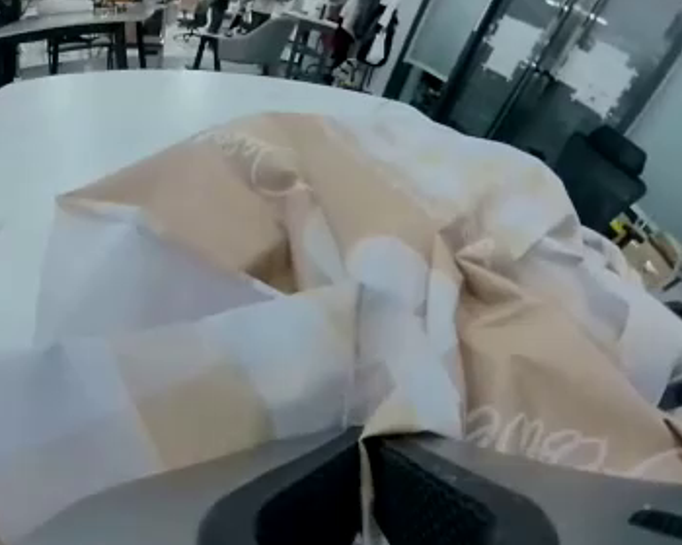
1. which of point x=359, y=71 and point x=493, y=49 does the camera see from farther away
point x=359, y=71
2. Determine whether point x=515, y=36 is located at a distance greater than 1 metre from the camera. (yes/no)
Yes.
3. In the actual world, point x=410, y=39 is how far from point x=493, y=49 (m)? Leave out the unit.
1.16
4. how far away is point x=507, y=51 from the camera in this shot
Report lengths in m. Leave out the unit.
2.11
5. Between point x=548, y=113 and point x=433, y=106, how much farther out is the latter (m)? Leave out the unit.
0.95
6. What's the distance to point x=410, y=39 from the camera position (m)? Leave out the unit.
2.94
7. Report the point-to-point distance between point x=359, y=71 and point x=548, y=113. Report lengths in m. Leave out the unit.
2.15
